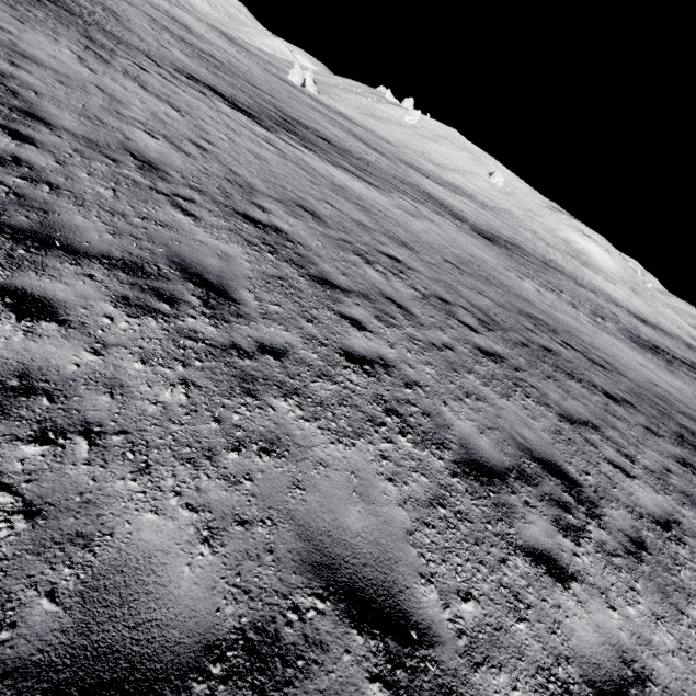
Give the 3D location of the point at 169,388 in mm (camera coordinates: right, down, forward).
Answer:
(-1632, 372, 3205)

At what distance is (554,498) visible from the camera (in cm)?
485

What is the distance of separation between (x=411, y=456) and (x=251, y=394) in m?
1.97

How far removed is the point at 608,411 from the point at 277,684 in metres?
9.98

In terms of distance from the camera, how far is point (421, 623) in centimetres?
269

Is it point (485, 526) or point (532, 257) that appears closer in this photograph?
point (485, 526)

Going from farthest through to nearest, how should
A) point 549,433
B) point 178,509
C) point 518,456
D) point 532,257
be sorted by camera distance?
point 532,257
point 549,433
point 518,456
point 178,509

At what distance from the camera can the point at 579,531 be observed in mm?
4557

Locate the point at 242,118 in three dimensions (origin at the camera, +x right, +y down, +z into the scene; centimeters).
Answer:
(-482, -1052, 1612)

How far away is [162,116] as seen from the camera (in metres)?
9.98

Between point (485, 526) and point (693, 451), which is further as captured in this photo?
point (693, 451)

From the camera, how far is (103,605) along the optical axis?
1.92 metres

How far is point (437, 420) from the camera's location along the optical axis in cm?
494

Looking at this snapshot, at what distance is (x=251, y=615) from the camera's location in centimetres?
221

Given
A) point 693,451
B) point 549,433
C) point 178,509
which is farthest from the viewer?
point 693,451

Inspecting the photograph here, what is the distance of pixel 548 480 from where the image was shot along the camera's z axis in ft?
16.8

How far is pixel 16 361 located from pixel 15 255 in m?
1.50

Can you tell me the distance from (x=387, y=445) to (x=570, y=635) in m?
2.37

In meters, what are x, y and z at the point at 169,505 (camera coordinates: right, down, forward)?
(-1.25, 1.11, 2.46)

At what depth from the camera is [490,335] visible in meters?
9.10

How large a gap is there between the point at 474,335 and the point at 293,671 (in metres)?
7.55

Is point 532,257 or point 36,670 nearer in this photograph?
point 36,670

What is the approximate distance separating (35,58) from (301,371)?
1084 centimetres
